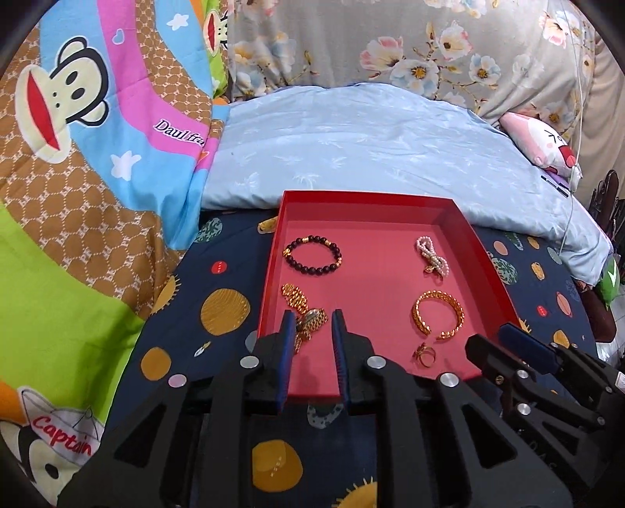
camera-nearest of pixel (297, 166) and pixel (261, 83): pixel (297, 166)
pixel (404, 74) depth from viewpoint: 75.4 centimeters
which farther pixel (199, 233) or pixel (186, 347): pixel (199, 233)
pixel (177, 199) distance from lens: 28.8 centimeters
